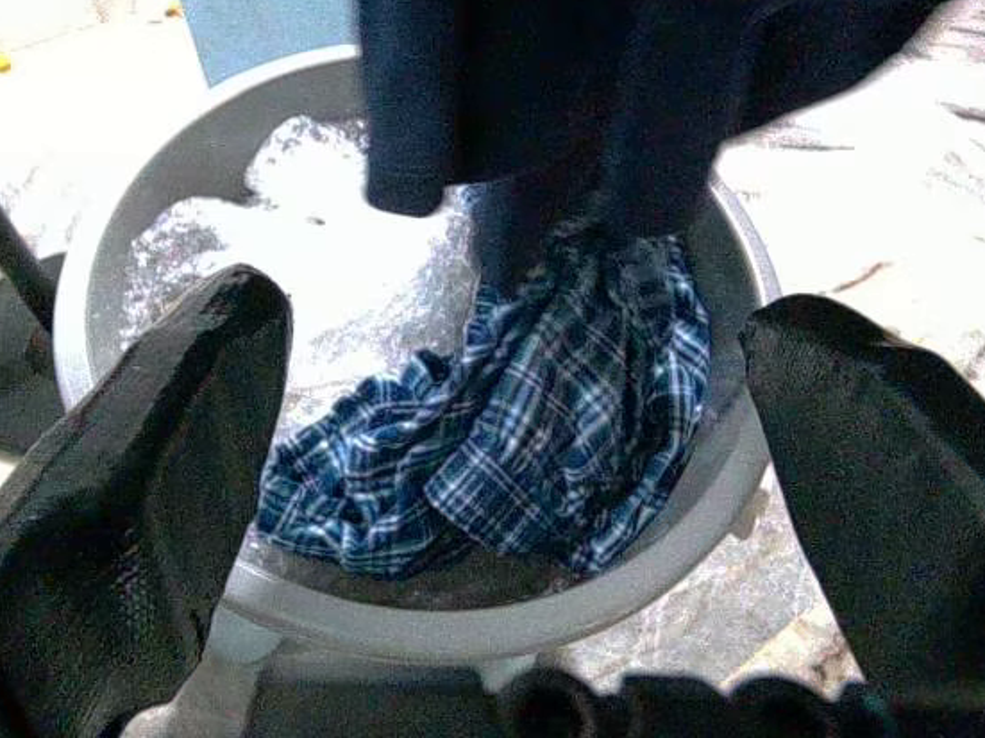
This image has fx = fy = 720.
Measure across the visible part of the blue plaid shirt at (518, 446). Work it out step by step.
Actual span: about 23.1 cm
Edge pixels: (353, 575), (704, 303)
Span in the image = sqrt((704 - 353)^2 + (575 - 303)^2) = 444 px
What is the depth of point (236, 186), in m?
0.420
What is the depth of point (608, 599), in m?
0.270
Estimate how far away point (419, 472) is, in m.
0.314
